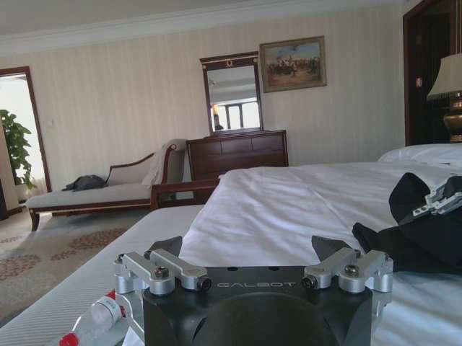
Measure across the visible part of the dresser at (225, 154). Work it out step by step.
Actual span ≈ 113.4 cm
Opposite edges: (190, 160), (286, 146)
Span in pixels = √((286 − 190)² + (160 − 146)²) = 97 px
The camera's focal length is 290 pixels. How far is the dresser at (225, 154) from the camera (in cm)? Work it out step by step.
Distance from the camera = focal length × actual span ÷ span in pixels = 290 × 113.4 ÷ 97 = 339.0 cm
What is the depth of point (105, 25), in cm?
367.8
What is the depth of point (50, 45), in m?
3.758
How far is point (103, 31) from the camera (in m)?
3.693
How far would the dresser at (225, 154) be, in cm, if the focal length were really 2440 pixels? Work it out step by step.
Distance from the camera = focal length × actual span ÷ span in pixels = 2440 × 113.4 ÷ 97 = 2852.5 cm
